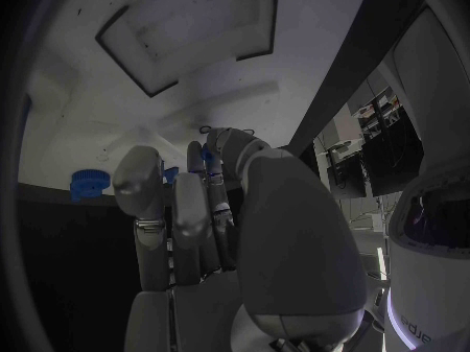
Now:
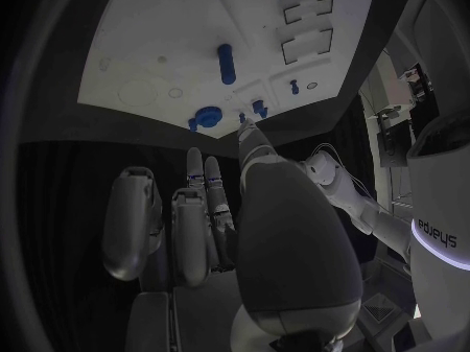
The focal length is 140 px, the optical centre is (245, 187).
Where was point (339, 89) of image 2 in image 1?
[292, 136]
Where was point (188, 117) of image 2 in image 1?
[68, 181]
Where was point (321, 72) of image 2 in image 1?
[260, 110]
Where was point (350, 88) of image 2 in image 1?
[307, 133]
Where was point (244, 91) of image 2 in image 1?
[124, 148]
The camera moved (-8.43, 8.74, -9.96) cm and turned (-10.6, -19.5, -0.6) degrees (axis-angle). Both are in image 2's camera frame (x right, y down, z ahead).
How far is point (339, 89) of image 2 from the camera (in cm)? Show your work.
Match in image 1: (292, 136)
Lens distortion: too large to triangulate
Depth ≈ 27.0 cm
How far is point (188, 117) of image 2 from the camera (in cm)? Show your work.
Match in image 1: (68, 181)
Lens distortion: too large to triangulate
Depth ≈ 28.0 cm
